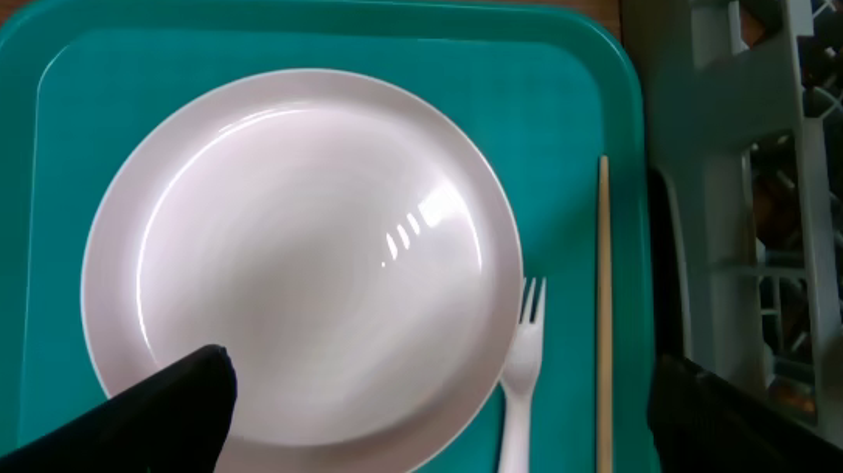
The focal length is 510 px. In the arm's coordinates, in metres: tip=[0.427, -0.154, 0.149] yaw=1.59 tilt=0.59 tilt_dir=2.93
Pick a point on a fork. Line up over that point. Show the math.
Fork: pixel (520, 374)
Going straight down, the gripper lands at: (393, 301)
Gap right in the picture ≈ 0.060 m
Gap up in the picture ≈ -0.033 m
Picture right, in the arm's axes = (cos(yaw), sin(yaw)) = (cos(1.59), sin(1.59)) = (-0.019, 1.000)
Picture up, in the arm's axes = (-sin(yaw), cos(yaw)) = (-1.000, -0.019)
Move = gap right · picture right + gap up · picture up = 0.060 · (-0.019, 1.000) + (-0.033) · (-1.000, -0.019) = (0.032, 0.061) m
Goal = tip + move = (0.427, -0.154) + (0.032, 0.061) = (0.459, -0.093) m
Length of the move = √(0.032² + 0.061²) = 0.069 m
Lined up already (within 0.02 m)? 0.069 ≥ 0.02, so no
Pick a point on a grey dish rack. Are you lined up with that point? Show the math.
Grey dish rack: pixel (789, 304)
Going straight down, the gripper lands at: (393, 301)
Gap right in the picture ≈ 0.201 m
Gap up in the picture ≈ -0.001 m
Picture right, in the arm's axes = (cos(yaw), sin(yaw)) = (cos(1.59), sin(1.59)) = (-0.019, 1.000)
Picture up, in the arm's axes = (-sin(yaw), cos(yaw)) = (-1.000, -0.019)
Move = gap right · picture right + gap up · picture up = 0.201 · (-0.019, 1.000) + (-0.001) · (-1.000, -0.019) = (-0.003, 0.201) m
Goal = tip + move = (0.427, -0.154) + (-0.003, 0.201) = (0.424, 0.047) m
Length of the move = √((-0.003)² + 0.201²) = 0.201 m
Lined up (within 0.02 m)? 0.201 ≥ 0.02, so no
